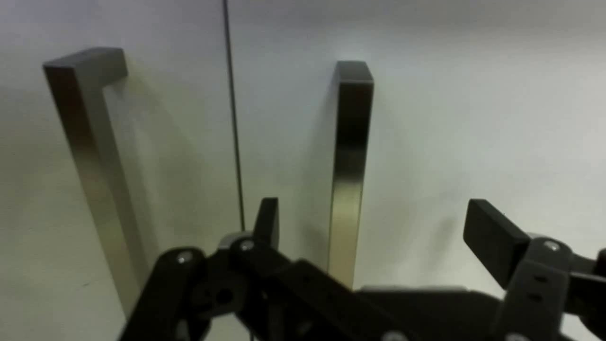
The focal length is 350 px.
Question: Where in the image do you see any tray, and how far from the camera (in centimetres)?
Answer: not in this picture

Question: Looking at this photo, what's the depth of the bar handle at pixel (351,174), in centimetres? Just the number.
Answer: 14.0

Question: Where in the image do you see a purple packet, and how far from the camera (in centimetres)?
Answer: purple packet not found

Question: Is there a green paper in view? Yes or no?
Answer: no

